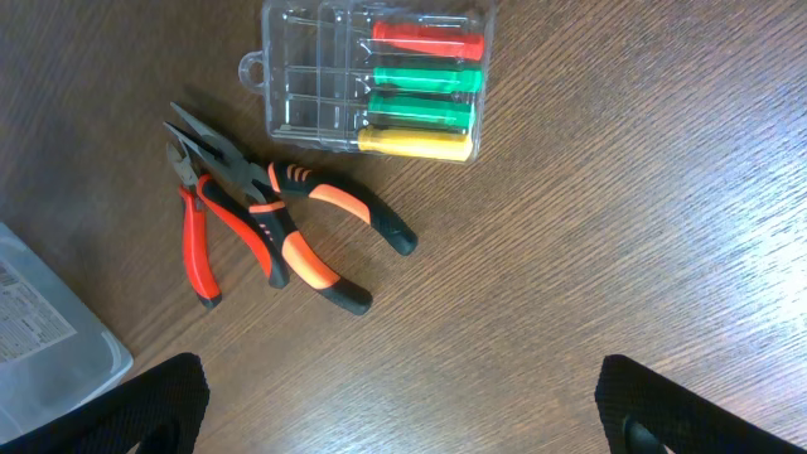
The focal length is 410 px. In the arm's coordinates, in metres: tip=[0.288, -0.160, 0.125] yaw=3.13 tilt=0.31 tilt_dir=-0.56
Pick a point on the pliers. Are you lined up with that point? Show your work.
Pliers: pixel (272, 180)
Where the gripper would land: (467, 226)
Error right in the picture ≈ -0.106 m
Error up in the picture ≈ 0.022 m
Picture right, in the arm's axes = (cos(yaw), sin(yaw)) = (cos(3.13), sin(3.13)) = (-1.000, 0.012)
Picture up, in the arm's axes = (-sin(yaw), cos(yaw)) = (-0.012, -1.000)
Move = error right · picture right + error up · picture up = -0.106 · (-1.000, 0.012) + 0.022 · (-0.012, -1.000) = (0.106, -0.023) m
Goal = tip + move = (0.288, -0.160) + (0.106, -0.023) = (0.394, -0.183) m
Distance to move = √(0.106² + (-0.023)²) = 0.108 m
Lined up (within 0.02 m)? 0.108 ≥ 0.02, so no
